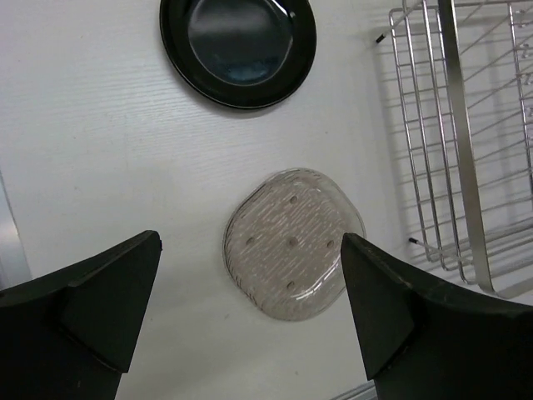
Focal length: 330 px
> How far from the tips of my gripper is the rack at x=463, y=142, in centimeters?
22.5 centimeters.
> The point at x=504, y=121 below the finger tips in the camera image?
No.
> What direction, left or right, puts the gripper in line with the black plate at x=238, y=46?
Left.
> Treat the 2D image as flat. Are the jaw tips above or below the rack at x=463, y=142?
Below.
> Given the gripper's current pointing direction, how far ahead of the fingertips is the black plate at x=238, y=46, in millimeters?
235 millimeters.
